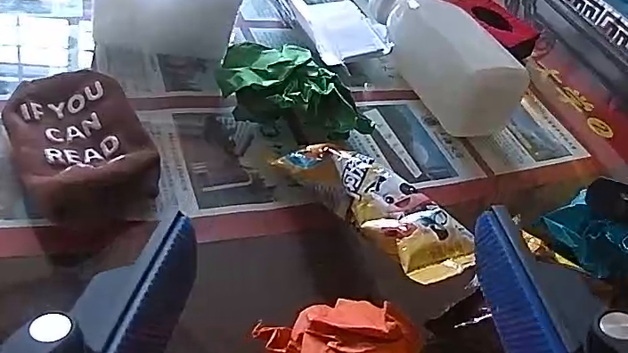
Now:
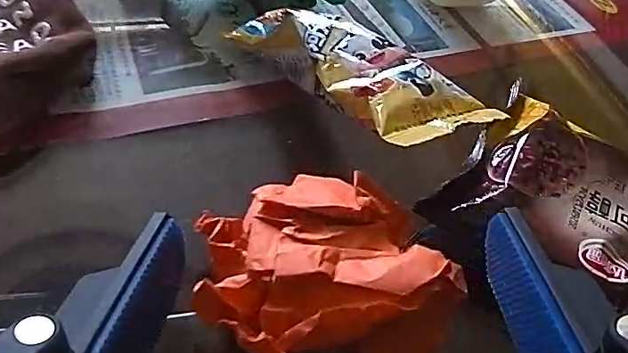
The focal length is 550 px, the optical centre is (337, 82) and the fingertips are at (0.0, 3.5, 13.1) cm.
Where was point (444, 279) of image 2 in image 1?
out of view
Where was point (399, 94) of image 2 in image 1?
[421, 238]
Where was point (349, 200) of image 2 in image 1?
[379, 324]
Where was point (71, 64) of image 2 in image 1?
[139, 180]
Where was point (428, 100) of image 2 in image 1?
[443, 243]
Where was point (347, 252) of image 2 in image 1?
out of view
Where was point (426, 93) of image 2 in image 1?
[442, 237]
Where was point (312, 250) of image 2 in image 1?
out of view
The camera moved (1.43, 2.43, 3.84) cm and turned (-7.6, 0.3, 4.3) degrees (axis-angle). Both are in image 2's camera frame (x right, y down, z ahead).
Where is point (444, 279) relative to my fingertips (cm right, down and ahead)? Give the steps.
Match in image 1: out of view, so can't triangulate
Estimated depth ≈ 11.5 cm
Right of the camera ≈ 2.4 cm
Down from the camera ≈ 4.4 cm
From the fingertips = (right, down, depth) − fingertips = (2.4, 4.4, 11.5) − (0.0, 3.5, 13.1) = (2.4, 0.9, -1.6) cm
Between the fingers? maybe
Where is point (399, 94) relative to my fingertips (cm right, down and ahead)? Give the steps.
Match in image 1: (421, 238)
Lens distortion: too large to triangulate
Estimated depth ≈ 15.5 cm
Right of the camera = (x − centre x) × depth / focal length = (399 − 337) × 15.5 / 550 = 1.7 cm
Down from the camera = (y − centre y) × depth / focal length = (94 − 82) × 15.5 / 550 = 0.3 cm
From the fingertips = (right, down, depth) − fingertips = (1.7, 0.3, 15.5) − (0.0, 3.5, 13.1) = (1.7, -3.2, 2.4) cm
Between the fingers? no
